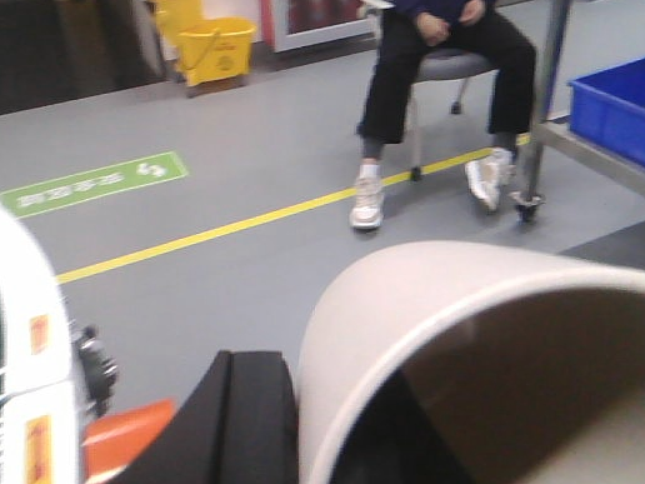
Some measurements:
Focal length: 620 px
| line length the cream cup near (479,328) to the surface at (240,208) | 2.33 m |
| estimated depth of the surface at (276,240) | 2.24 m |
| the surface at (169,234) / the surface at (486,320) distance | 2.26 m |
| the cream cup near (479,328) camera distance | 0.16 m |
| farther one between the surface at (486,320) and the surface at (240,208) | the surface at (240,208) |
